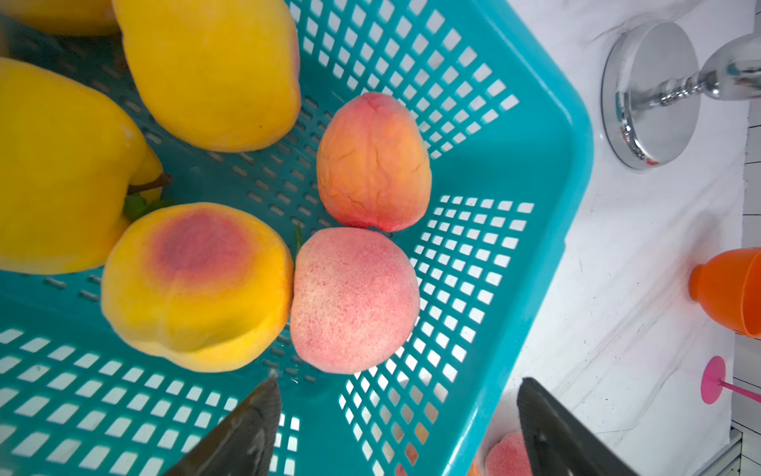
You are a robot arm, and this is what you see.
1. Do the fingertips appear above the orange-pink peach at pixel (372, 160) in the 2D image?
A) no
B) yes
A) no
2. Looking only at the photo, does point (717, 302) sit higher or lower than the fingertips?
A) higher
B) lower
A) higher
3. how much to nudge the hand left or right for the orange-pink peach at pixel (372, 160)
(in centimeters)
1.0 centimeters left
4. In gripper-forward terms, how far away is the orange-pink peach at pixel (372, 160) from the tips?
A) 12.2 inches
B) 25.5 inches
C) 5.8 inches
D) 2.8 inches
D) 2.8 inches
